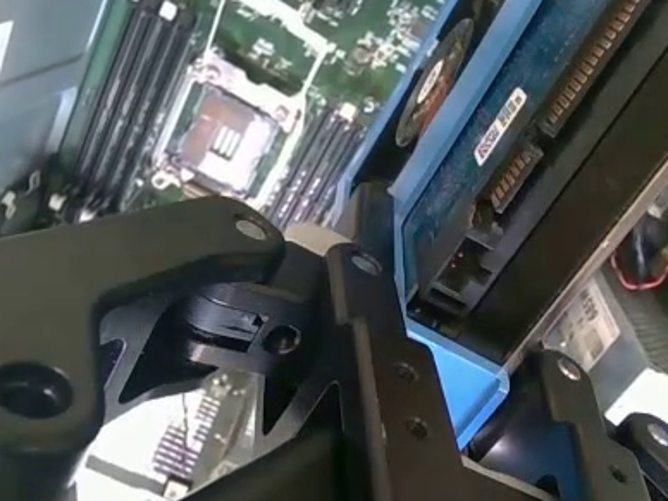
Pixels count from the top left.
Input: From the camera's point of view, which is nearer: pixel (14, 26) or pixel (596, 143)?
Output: pixel (596, 143)
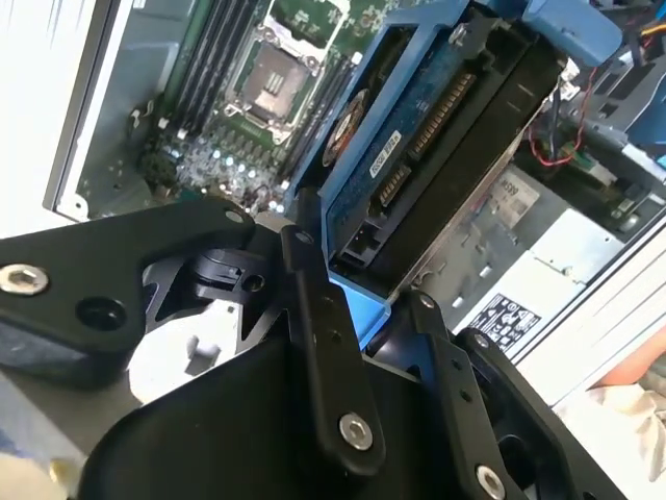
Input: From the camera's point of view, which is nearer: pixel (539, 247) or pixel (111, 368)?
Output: pixel (111, 368)
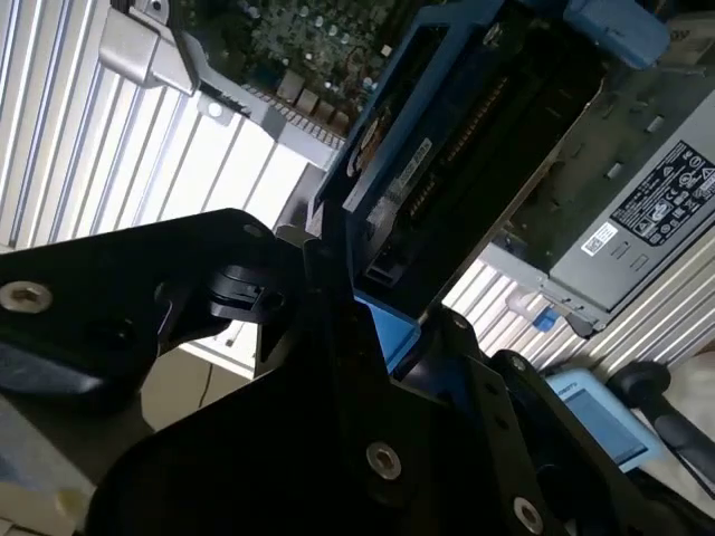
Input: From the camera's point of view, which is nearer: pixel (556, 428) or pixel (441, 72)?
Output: pixel (556, 428)
